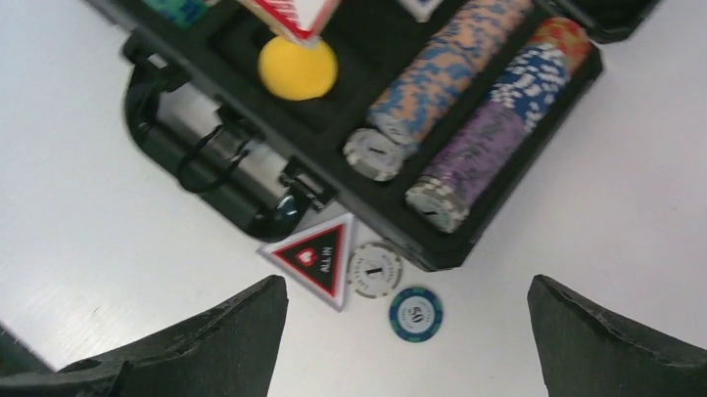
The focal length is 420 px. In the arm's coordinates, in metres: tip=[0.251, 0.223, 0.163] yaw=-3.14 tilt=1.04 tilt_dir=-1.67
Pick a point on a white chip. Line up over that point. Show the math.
White chip: pixel (375, 269)
Going straight down, the gripper lands at: (372, 288)
Error right in the image ≈ 0.003 m
Error up in the image ≈ 0.013 m
Image right, in the arm's axes = (cos(yaw), sin(yaw)) = (cos(-3.14), sin(-3.14)) = (-1.000, -0.002)
Image up, in the arm's axes = (-sin(yaw), cos(yaw)) = (0.002, -1.000)
Move = error right × image right + error up × image up = 0.003 × (-1.000, -0.002) + 0.013 × (0.002, -1.000) = (-0.003, -0.013) m
New position = tip + move = (0.251, 0.223) + (-0.003, -0.013) = (0.248, 0.210) m
Distance to move = √((-0.003)² + (-0.013)²) = 0.013 m
Lined up before the move (within 0.02 m)? 0.013 < 0.02, so yes
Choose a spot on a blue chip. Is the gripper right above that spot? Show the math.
Blue chip: pixel (416, 313)
Going straight down, the gripper lands at: (372, 288)
Error right in the image ≈ 0.033 m
Error up in the image ≈ -0.018 m
Image right, in the arm's axes = (cos(yaw), sin(yaw)) = (cos(-3.14), sin(-3.14)) = (-1.000, -0.002)
Image up, in the arm's axes = (-sin(yaw), cos(yaw)) = (0.002, -1.000)
Move = error right × image right + error up × image up = 0.033 × (-1.000, -0.002) + (-0.018) × (0.002, -1.000) = (-0.033, 0.018) m
New position = tip + move = (0.251, 0.223) + (-0.033, 0.018) = (0.218, 0.241) m
Distance to move = √((-0.033)² + 0.018²) = 0.038 m
Lined up (within 0.02 m)? 0.038 ≥ 0.02, so no
